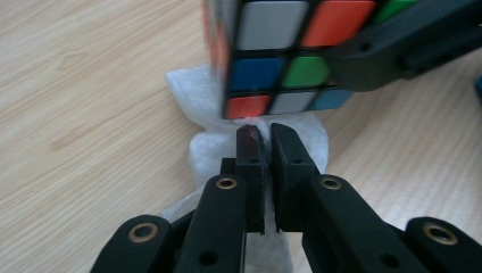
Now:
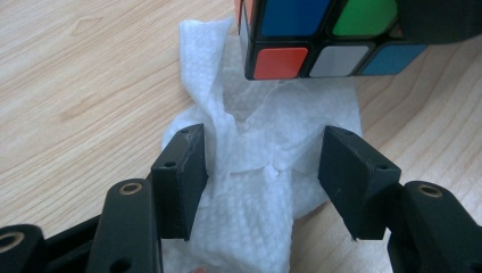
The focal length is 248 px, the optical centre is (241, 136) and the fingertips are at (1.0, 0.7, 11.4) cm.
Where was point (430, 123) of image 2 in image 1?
[371, 138]
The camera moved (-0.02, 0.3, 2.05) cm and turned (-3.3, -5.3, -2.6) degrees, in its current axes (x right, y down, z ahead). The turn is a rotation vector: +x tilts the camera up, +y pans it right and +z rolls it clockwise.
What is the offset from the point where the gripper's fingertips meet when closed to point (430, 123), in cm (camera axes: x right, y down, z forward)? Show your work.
Same point in image 1: (371, 138)
Lens distortion: small
With the camera's turn undone = (371, 138) rotated by (3.3, 5.3, 2.6) degrees = (402, 130)
Shift in x = 402 - 430 = -28 px
Pixels from centre = 402 - 241 = 161 px
Depth = (focal length · move right - pixels from centre · move ahead) / shift = (248 · (-0.02) - 161 · 2.05) / (-28) = (-4.96 - 330.05) / (-28) = -335.01 / (-28) = 12.0 cm
Right of the camera ≈ 9.3 cm
Down from the camera ≈ -0.7 cm
From the fingertips = (right, down, depth) - fingertips = (9.3, -0.7, 12.0) - (1.0, 0.7, 11.4) = (8.3, -1.4, 0.6) cm
Between the fingers? no
